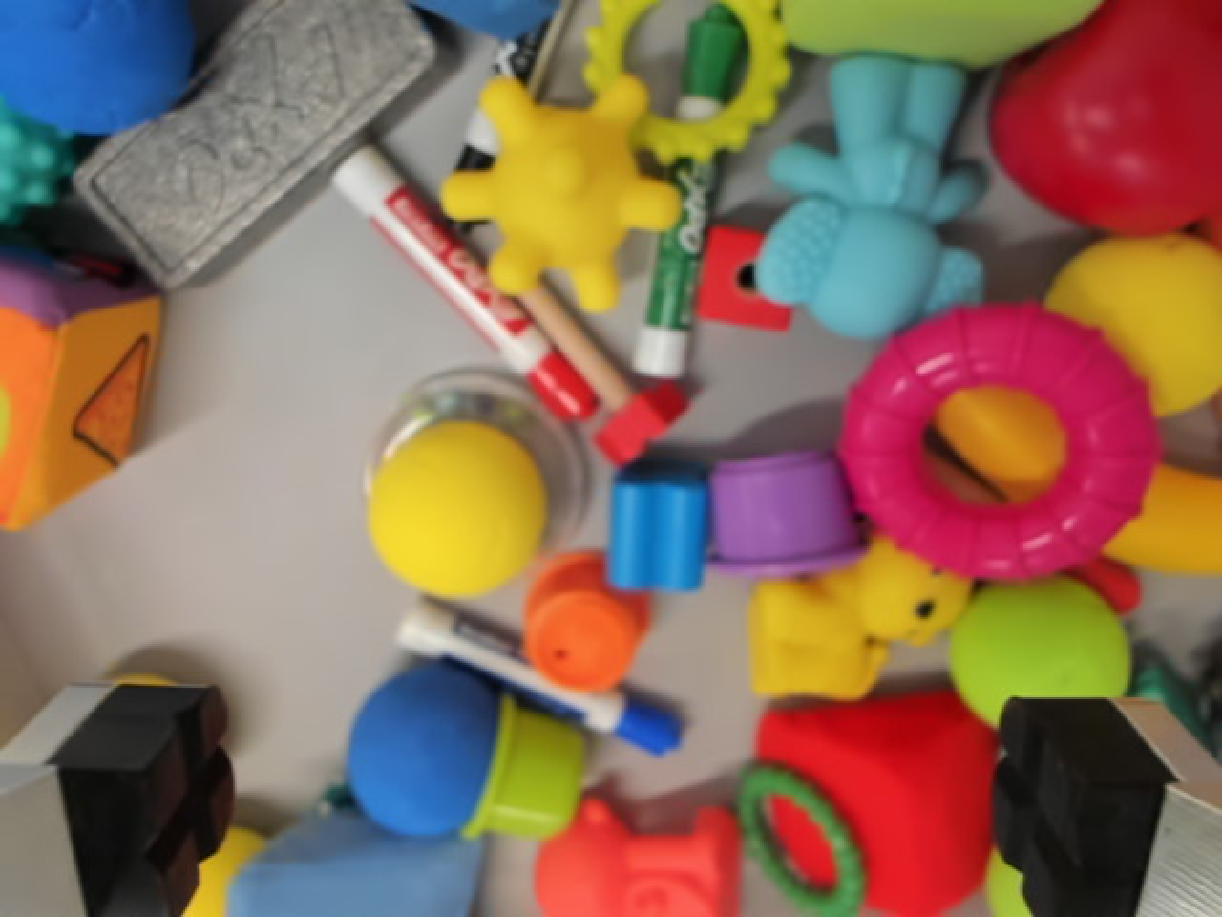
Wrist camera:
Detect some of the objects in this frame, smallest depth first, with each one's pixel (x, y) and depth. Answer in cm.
1. blue ball: [71, 65]; 27.8 cm
2. yellow star-shaped toy: [564, 190]; 29.0 cm
3. pink ring toy: [1104, 409]; 29.4 cm
4. yellow ball: [1158, 300]; 30.1 cm
5. light blue elephant toy: [863, 253]; 30.9 cm
6. green marker: [716, 44]; 31.4 cm
7. yellow ball: [461, 509]; 32.2 cm
8. gray felt eraser: [293, 86]; 32.4 cm
9. purple toy cup: [783, 514]; 32.8 cm
10. red marker: [367, 180]; 33.9 cm
11. wooden toy hammer: [636, 419]; 34.1 cm
12. blue ball: [422, 744]; 35.6 cm
13. blue marker: [432, 629]; 37.9 cm
14. green ring: [758, 784]; 38.9 cm

